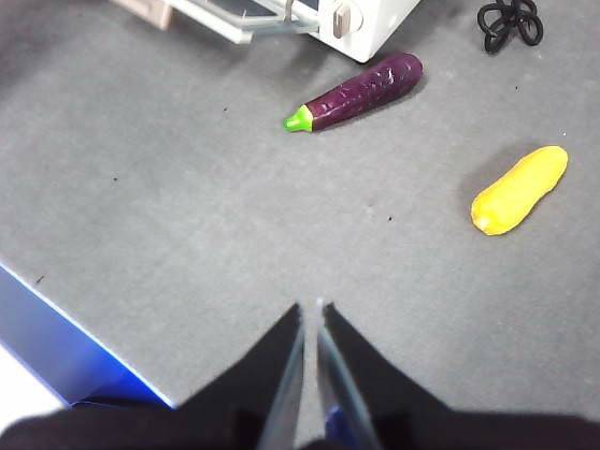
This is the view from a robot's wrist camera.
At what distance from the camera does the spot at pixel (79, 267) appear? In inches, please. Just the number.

17.5

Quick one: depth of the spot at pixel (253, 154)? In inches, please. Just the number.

19.9

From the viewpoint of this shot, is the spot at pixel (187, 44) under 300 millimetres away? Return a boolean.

false

